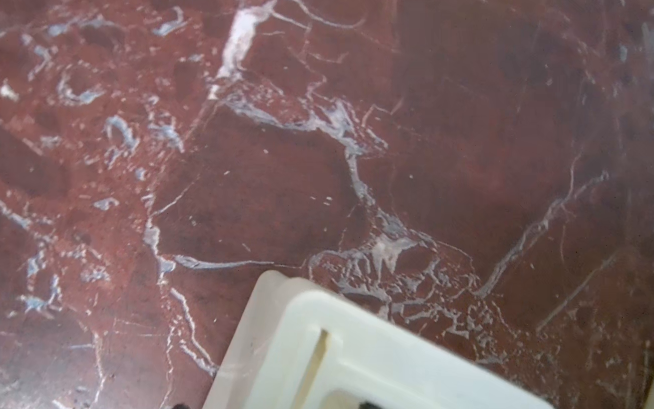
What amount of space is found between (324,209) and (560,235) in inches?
5.52

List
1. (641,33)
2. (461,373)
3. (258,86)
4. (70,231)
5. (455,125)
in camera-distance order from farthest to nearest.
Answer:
(641,33) → (455,125) → (258,86) → (70,231) → (461,373)

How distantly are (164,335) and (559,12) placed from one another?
0.882ft

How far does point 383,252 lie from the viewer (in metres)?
0.179

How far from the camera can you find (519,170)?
20.8cm

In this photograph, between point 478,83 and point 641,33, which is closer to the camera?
point 478,83

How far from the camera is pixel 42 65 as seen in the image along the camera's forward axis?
0.434 ft

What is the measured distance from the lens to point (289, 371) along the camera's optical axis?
8.2 cm

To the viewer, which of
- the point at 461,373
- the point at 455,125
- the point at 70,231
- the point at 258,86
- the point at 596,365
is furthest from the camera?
the point at 596,365

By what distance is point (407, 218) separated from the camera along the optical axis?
18.4 centimetres

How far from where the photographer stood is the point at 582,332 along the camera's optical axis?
0.708 feet

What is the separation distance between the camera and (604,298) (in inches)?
8.74

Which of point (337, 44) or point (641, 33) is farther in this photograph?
point (641, 33)

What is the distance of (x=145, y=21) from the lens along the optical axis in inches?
5.81

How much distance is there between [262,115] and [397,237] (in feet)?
0.293

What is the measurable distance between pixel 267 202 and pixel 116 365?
9.8cm

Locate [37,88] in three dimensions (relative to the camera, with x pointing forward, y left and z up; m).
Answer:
(0.131, 0.126, 0.047)

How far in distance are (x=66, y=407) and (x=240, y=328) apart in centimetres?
8.2

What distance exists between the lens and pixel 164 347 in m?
0.141

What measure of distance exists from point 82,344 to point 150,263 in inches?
1.73

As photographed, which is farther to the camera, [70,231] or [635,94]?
[635,94]

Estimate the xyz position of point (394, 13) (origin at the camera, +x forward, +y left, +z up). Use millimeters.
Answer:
(188, -33, 91)

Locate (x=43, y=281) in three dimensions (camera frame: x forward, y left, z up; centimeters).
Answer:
(12.6, 12.3, -3.1)
